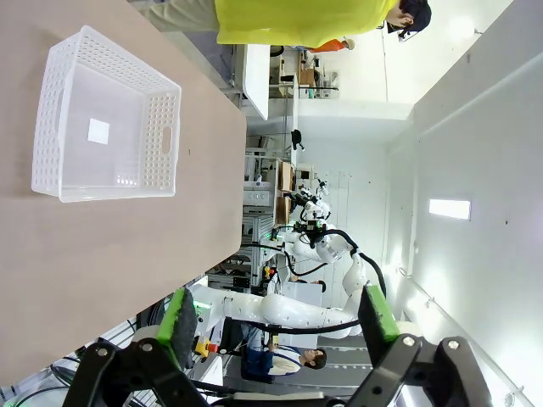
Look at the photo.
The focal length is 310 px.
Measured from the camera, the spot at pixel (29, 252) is 1.0 feet away.
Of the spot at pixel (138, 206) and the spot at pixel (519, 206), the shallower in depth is the spot at pixel (138, 206).
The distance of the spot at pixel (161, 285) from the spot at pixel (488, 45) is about 8.0 feet.
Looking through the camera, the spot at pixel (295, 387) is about 9.8 feet away.
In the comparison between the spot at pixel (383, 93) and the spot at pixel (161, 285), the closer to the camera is the spot at pixel (161, 285).
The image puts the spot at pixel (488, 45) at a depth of 5.2 feet.
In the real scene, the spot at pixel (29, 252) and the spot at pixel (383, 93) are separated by 14.7 feet, point to point.
